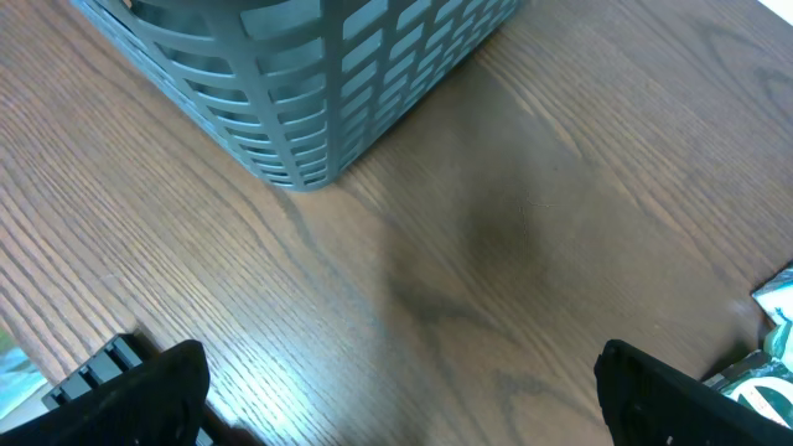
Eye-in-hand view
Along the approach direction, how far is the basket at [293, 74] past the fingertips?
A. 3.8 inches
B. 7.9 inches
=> A. 3.8 inches
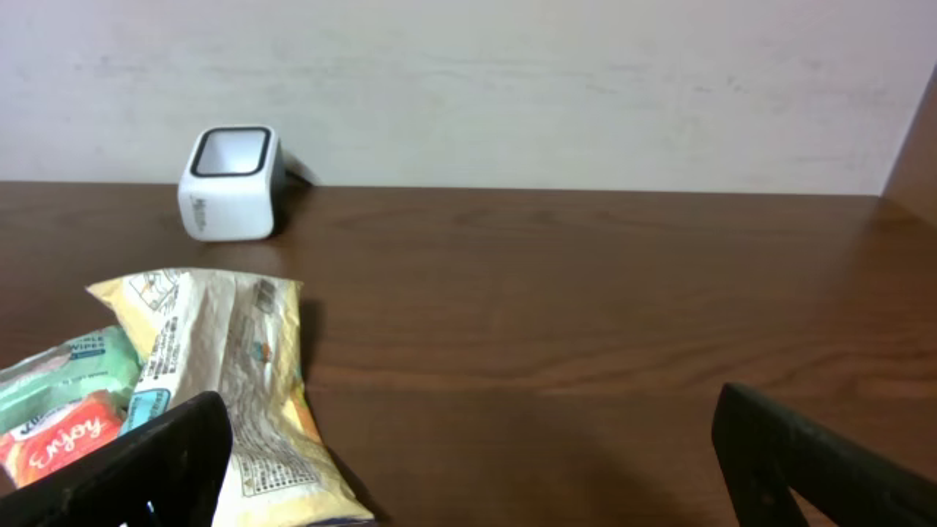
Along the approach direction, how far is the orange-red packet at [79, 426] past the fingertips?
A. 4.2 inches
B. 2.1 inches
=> A. 4.2 inches
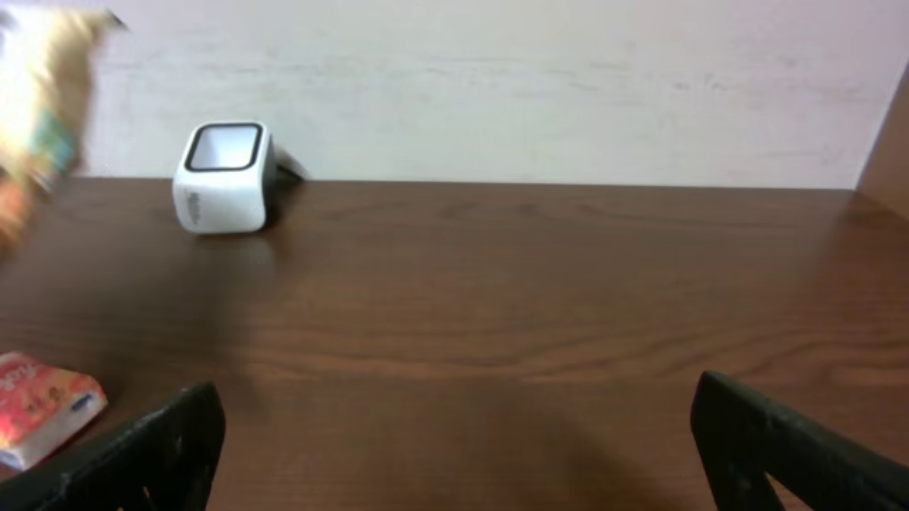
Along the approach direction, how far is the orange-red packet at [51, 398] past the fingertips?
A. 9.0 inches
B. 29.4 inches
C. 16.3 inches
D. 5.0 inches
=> D. 5.0 inches
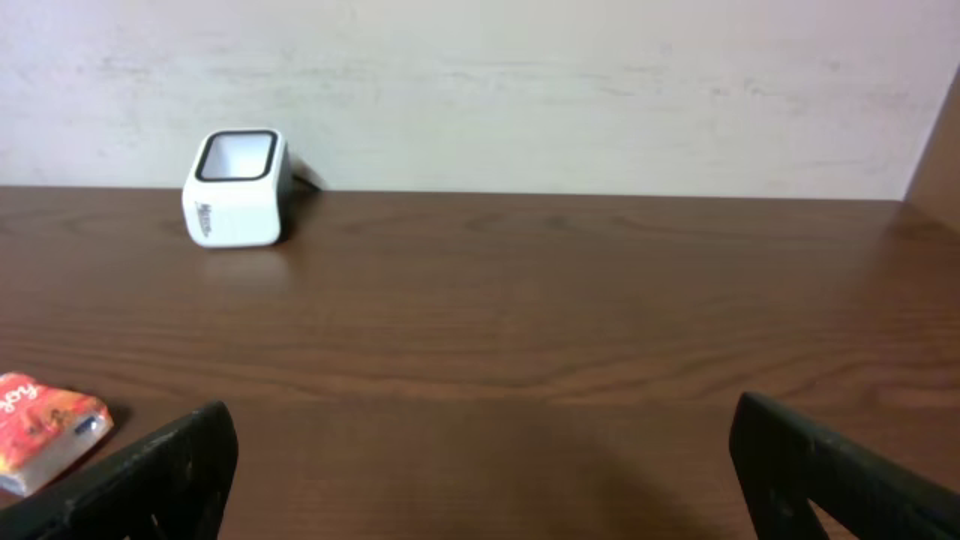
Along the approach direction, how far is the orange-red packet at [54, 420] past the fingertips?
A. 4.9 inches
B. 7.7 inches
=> A. 4.9 inches
